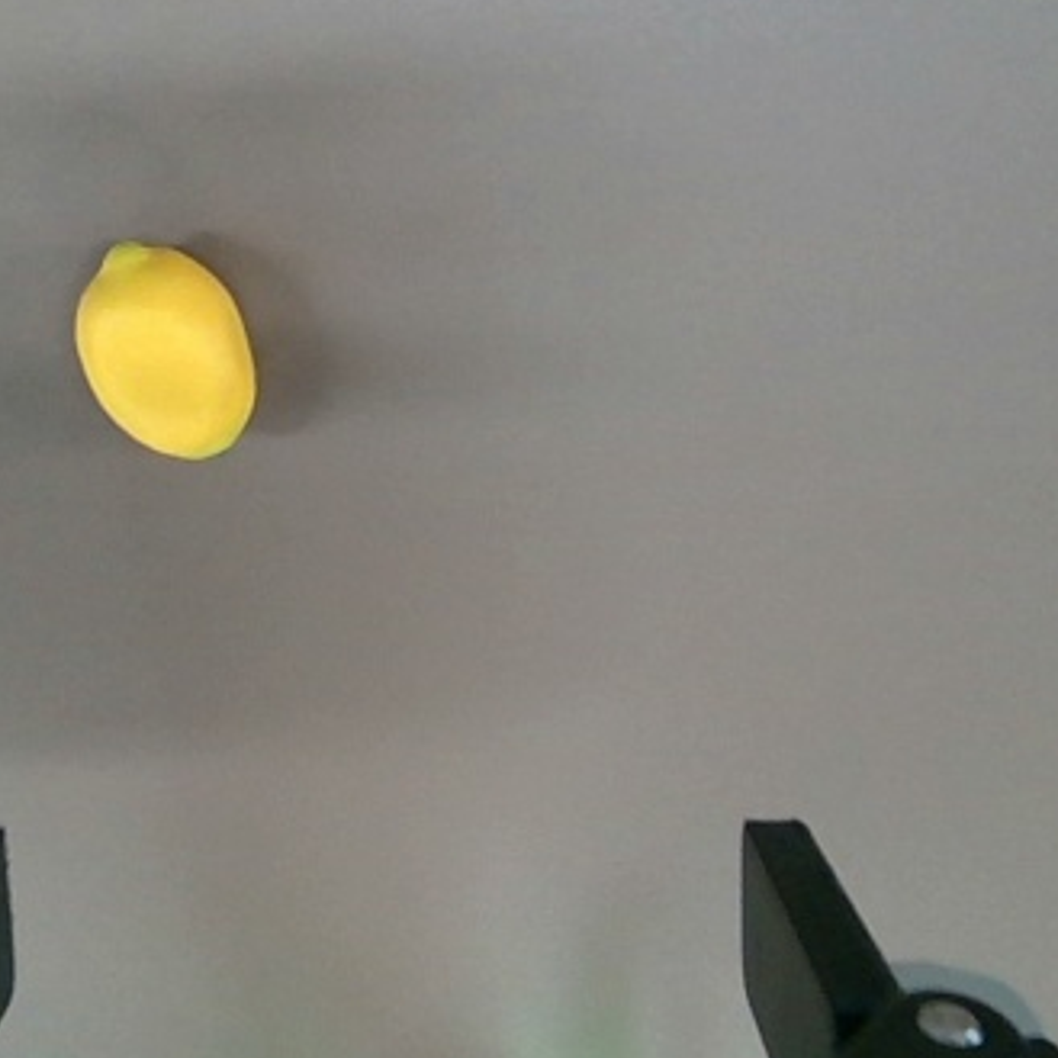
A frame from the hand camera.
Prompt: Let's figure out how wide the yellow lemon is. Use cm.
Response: 6.2 cm

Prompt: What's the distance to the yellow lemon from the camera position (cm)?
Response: 47.8 cm

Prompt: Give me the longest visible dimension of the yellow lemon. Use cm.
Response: 9.0 cm

